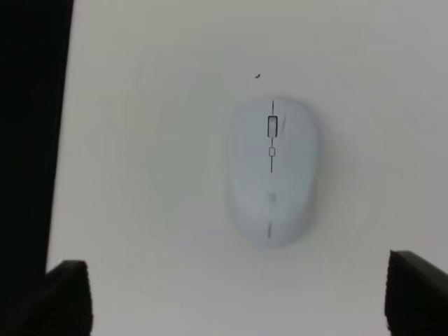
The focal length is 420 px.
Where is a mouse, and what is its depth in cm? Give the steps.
Pixel: (273, 143)
Opposite edges: (271, 247), (274, 98)
Span in the image = sqrt((274 - 271)^2 + (247 - 98)^2) = 149 px
Real span: about 10.2 cm
Depth = focal length * real span / span in the image = 420 * 10.2 / 149 = 28.8 cm
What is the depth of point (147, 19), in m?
0.314
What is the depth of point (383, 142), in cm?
28.6
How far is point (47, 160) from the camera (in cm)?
31.1
